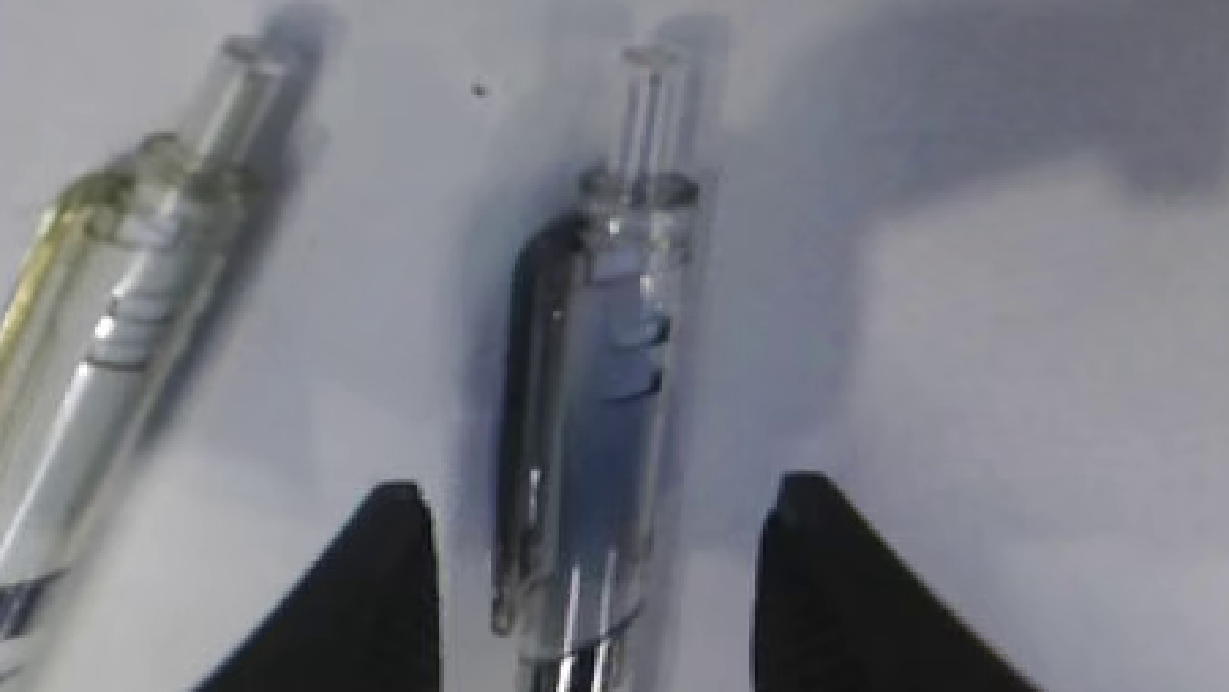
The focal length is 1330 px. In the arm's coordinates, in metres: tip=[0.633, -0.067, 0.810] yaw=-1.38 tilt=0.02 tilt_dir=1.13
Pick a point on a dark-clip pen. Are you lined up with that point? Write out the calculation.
Dark-clip pen: at (589, 483)
Spot straight below the gripper: (585, 503)
Error right in the picture: about 0.000 m
Error up in the picture: about 0.002 m
Picture right, in the arm's axes = (cos(yaw), sin(yaw)) = (cos(-1.38), sin(-1.38)) = (0.190, -0.982)
Picture up, in the arm's axes = (-sin(yaw), cos(yaw)) = (0.982, 0.190)
Move = error right * picture right + error up * picture up = 0.000 * (0.190, -0.982) + 0.002 * (0.982, 0.190) = (0.002, 0.000) m
New position = tip + move = (0.633, -0.067) + (0.002, 0.000) = (0.635, -0.067) m
Distance to move = sqrt(0.002^2 + 0.000^2) = 0.002 m
Lined up (within 0.02 m)? 0.002 < 0.02, so yes
